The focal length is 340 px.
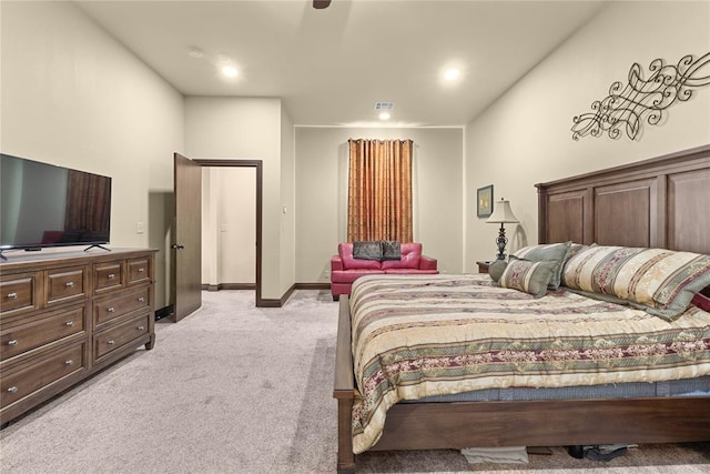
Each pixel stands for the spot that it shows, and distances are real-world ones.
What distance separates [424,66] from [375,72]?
1.81ft

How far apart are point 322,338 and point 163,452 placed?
184cm

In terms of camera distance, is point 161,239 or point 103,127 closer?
point 103,127

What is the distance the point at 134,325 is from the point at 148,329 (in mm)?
220

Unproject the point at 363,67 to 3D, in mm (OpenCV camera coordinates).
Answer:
(93, -1892, 3793)

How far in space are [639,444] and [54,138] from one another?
13.6 feet

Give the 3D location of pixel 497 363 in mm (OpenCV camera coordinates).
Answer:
(604, 536, 1442)

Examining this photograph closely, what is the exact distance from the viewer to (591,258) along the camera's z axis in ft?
7.36

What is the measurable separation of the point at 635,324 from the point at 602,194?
5.11 ft

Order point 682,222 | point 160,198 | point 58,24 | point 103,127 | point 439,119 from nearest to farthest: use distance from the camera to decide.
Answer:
point 682,222 < point 58,24 < point 103,127 < point 160,198 < point 439,119

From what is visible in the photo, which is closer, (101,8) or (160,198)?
(101,8)

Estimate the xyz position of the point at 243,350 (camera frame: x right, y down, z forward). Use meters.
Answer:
(-0.99, 1.01, 3.03)

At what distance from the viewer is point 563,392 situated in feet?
4.89

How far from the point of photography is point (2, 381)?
1.72m

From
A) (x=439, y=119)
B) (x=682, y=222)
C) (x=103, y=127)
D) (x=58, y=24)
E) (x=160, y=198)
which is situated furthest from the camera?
(x=439, y=119)

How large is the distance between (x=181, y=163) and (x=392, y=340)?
3569 mm

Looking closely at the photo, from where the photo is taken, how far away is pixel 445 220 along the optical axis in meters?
6.21

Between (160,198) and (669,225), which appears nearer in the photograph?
(669,225)

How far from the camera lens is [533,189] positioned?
3.83 metres

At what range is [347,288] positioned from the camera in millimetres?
5066

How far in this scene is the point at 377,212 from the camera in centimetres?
608

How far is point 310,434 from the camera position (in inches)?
69.8

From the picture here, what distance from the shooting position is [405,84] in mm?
4258
